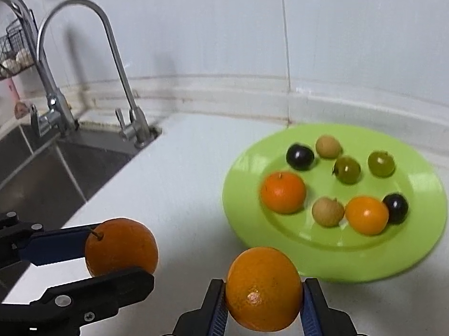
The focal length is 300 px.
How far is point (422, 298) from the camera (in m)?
0.200
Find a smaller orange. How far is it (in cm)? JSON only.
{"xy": [367, 214], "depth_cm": 23.0}
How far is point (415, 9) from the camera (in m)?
0.233
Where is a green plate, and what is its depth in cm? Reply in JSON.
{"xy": [337, 253], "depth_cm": 22.8}
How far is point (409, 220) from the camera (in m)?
0.241
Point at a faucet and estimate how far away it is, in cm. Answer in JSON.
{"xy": [138, 128], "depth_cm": 41.7}
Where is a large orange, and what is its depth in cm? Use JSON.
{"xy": [263, 285], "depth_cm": 10.3}
